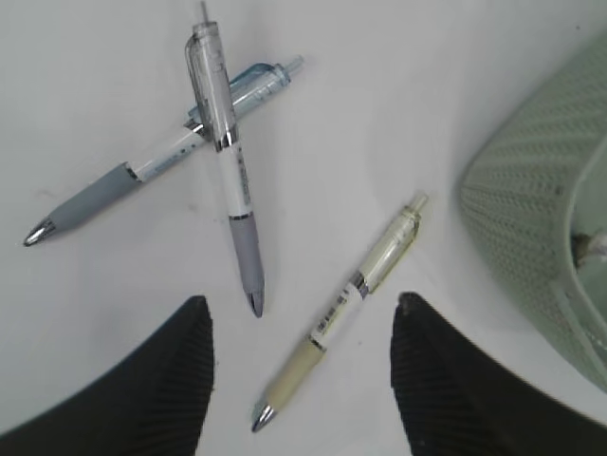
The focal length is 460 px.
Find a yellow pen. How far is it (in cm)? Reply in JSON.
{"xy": [346, 304], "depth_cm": 24.2}
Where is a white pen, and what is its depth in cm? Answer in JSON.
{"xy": [226, 161], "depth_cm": 21.3}
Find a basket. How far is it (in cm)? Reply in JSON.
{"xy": [541, 229], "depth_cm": 17.6}
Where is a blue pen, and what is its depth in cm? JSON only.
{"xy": [156, 157], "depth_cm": 21.3}
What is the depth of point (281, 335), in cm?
24.5
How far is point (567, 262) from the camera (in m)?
0.167
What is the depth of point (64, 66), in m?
0.208
